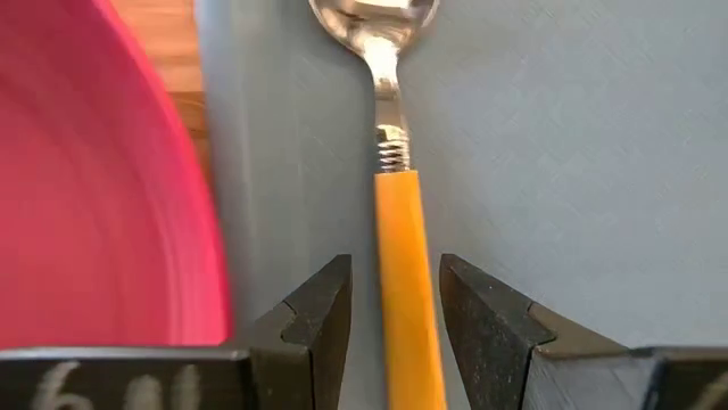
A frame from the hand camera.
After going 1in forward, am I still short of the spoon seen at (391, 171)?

Nope.

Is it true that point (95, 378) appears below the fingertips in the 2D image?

Yep.

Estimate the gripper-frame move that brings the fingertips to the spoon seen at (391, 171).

Left 0.1in, up 1.1in and forward 0.5in.

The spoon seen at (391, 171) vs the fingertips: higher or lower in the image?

Higher.

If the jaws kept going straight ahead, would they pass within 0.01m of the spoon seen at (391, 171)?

Nope.

